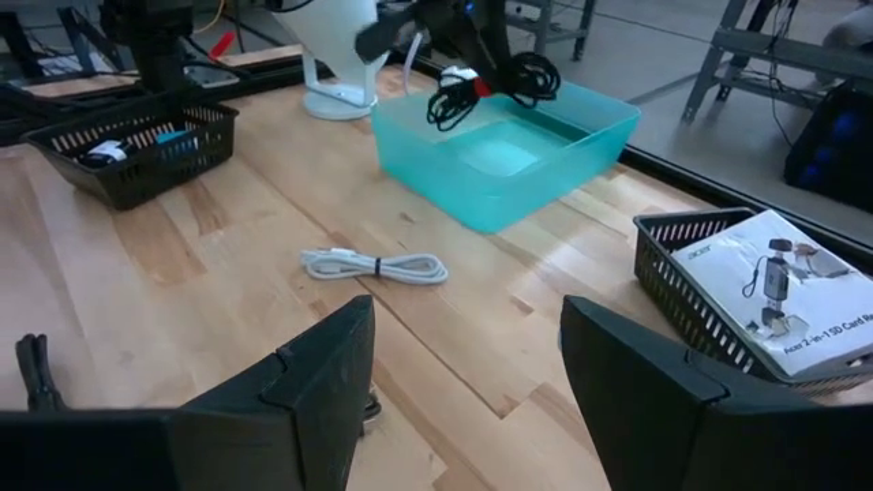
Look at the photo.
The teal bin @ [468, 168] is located 28.3 centimeters from the end effector's fingertips.
